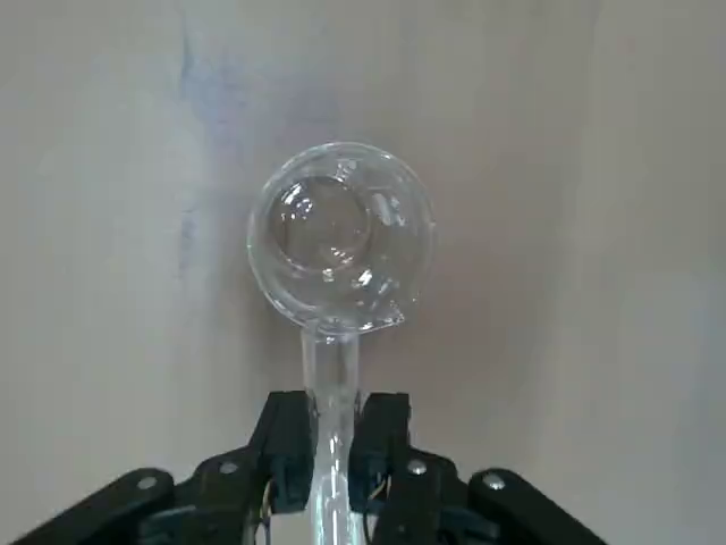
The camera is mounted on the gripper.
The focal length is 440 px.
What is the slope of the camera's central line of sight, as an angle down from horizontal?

76 deg

